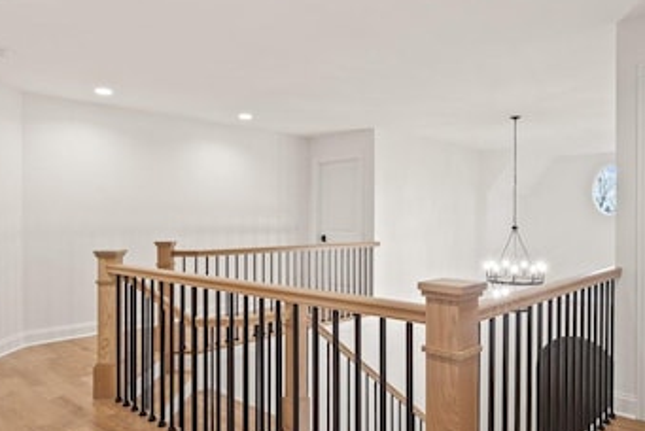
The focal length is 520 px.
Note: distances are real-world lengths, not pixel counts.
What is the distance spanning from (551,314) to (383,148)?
14.6 ft

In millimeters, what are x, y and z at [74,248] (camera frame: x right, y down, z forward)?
(-2466, 332, 5061)

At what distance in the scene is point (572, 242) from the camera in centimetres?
846

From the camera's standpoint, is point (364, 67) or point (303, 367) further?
point (364, 67)

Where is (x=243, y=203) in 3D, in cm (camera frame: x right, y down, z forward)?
(-102, -15, 660)

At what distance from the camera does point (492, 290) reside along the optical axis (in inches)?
249

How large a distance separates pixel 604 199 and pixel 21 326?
26.2ft

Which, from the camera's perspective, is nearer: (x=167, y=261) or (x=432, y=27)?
(x=432, y=27)

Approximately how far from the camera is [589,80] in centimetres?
443

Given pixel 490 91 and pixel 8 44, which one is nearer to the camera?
pixel 8 44

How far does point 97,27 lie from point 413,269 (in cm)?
523

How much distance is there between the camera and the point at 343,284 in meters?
6.14

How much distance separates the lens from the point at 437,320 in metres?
1.59

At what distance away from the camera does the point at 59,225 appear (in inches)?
195

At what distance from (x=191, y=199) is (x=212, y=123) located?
97 cm

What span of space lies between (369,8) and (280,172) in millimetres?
4249

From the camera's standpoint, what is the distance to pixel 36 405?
319cm

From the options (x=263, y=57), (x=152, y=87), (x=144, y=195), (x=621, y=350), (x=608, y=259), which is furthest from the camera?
(x=608, y=259)

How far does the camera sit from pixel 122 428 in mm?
2878

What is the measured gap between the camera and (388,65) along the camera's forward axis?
4.02m

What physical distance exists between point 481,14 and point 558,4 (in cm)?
40

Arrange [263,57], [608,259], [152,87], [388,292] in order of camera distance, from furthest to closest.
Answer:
[608,259], [388,292], [152,87], [263,57]

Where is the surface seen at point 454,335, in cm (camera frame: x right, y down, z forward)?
(39, 36, 156)
